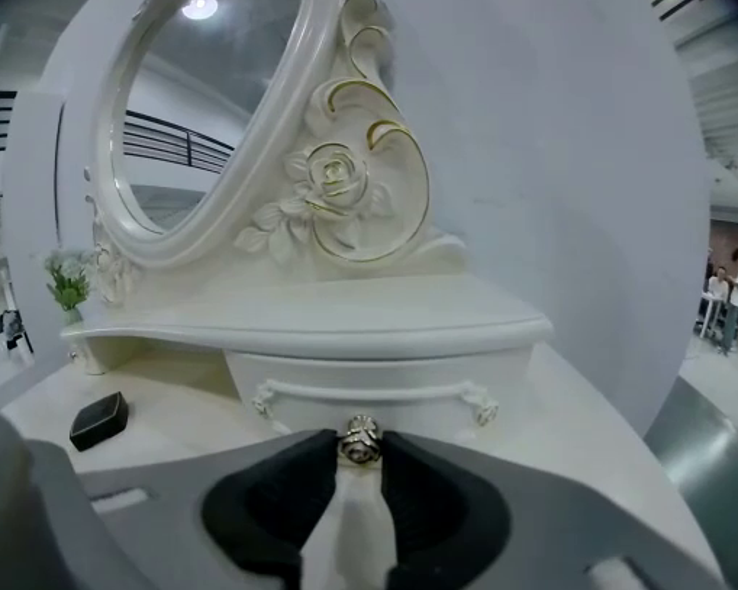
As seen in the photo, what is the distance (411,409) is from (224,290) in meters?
0.279

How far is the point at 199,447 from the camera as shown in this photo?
4.81 inches

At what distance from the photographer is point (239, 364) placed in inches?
4.54

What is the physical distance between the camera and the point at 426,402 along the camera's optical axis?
107mm

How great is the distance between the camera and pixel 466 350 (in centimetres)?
10.3

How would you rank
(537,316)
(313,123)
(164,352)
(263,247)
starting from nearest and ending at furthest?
(537,316)
(313,123)
(263,247)
(164,352)

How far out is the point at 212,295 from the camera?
0.880 ft

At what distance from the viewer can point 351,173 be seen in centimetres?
18.7

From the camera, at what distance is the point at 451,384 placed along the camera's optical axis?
10.6cm

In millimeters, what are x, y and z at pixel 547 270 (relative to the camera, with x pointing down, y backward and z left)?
(-34, -214, -205)

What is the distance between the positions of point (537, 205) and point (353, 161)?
7.69 inches

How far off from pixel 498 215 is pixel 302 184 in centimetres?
20.3

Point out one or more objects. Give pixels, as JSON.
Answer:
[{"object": "drawer knob", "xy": [360, 442]}]

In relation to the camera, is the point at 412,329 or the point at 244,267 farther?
the point at 244,267

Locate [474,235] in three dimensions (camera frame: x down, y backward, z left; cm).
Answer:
(-6.4, -21.8, -11.1)

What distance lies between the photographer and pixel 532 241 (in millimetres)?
209

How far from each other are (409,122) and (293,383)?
0.249 metres

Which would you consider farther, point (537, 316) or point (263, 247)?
point (263, 247)
